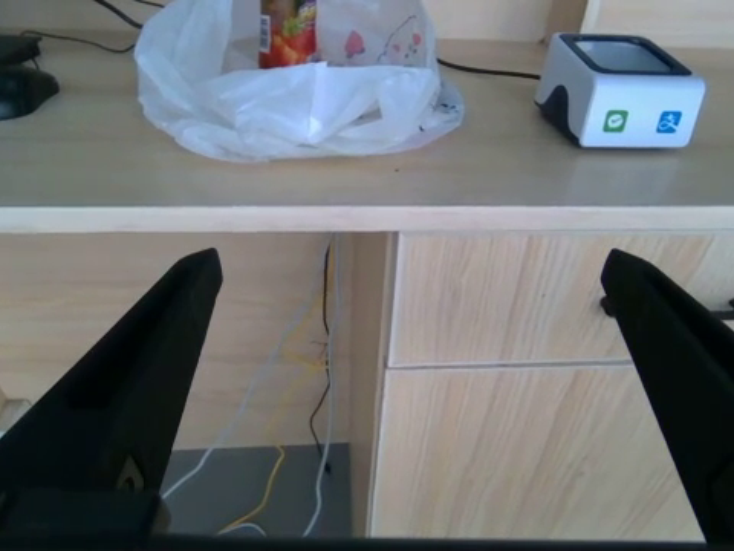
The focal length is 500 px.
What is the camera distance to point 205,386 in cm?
108.7

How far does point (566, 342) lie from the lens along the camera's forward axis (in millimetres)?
401

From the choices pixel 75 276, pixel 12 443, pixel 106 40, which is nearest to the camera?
pixel 12 443

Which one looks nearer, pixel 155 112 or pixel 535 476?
pixel 155 112

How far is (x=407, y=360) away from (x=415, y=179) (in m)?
0.15

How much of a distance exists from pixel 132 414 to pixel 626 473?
22.73 inches

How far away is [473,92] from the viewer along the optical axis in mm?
519

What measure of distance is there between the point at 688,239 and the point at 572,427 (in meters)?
0.21

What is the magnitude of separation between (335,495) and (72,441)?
1147 millimetres

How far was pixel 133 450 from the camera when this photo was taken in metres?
0.08

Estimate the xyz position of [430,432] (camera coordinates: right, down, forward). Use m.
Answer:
(0.061, 0.146, 0.463)

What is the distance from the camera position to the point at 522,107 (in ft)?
1.58

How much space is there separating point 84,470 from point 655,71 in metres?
0.46

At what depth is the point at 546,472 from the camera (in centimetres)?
51.3

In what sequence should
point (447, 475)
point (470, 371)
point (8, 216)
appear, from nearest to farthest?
point (8, 216) < point (470, 371) < point (447, 475)

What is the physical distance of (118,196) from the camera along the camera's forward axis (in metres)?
0.32

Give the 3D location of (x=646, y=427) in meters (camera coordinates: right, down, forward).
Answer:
(0.275, 0.149, 0.480)

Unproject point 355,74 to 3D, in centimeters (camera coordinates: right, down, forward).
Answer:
(-0.5, -11.2, 28.2)

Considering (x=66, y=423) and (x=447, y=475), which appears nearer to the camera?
(x=66, y=423)

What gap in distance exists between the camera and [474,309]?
37.3 cm

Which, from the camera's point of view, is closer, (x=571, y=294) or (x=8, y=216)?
(x=8, y=216)

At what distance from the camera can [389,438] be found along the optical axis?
46.5 centimetres

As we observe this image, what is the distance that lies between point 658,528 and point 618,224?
18.98 inches
